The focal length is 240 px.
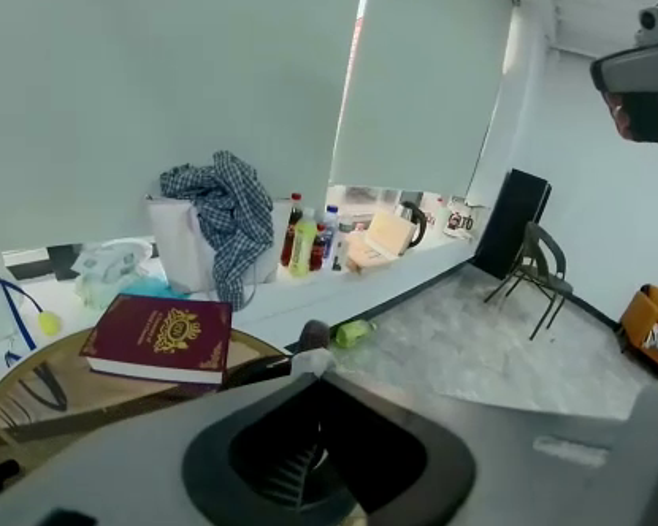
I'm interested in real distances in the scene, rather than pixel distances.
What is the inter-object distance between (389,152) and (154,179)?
0.923 m

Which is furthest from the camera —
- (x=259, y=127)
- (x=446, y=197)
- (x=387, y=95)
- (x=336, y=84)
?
(x=446, y=197)

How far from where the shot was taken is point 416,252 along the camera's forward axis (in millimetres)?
1195

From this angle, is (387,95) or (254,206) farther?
(387,95)

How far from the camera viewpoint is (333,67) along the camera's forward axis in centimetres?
63.0

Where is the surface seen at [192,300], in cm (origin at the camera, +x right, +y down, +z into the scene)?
(-25.5, 7.1, 40.5)

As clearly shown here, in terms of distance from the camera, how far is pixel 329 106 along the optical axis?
2.281 feet

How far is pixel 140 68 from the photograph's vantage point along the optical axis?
34.4cm

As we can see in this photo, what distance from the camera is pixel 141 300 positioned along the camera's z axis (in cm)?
36.6

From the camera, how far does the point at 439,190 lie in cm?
155.5

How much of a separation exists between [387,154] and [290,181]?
526 millimetres

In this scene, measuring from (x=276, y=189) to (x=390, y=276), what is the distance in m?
0.680

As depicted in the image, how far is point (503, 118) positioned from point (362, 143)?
66.73 inches

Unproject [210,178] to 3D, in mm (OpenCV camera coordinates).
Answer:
(-261, -189, 475)

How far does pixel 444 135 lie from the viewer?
126.1 cm

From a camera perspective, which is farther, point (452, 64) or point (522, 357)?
point (522, 357)

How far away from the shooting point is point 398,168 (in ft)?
3.671

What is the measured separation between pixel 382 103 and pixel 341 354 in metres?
1.063

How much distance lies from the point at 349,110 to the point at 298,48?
0.927 ft

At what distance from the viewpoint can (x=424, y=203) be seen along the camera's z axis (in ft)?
5.243

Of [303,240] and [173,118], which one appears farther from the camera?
[303,240]

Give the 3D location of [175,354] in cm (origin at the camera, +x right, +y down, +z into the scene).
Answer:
(-22.5, 13.7, 30.0)

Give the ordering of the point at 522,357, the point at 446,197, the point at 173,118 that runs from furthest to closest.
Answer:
the point at 446,197
the point at 522,357
the point at 173,118
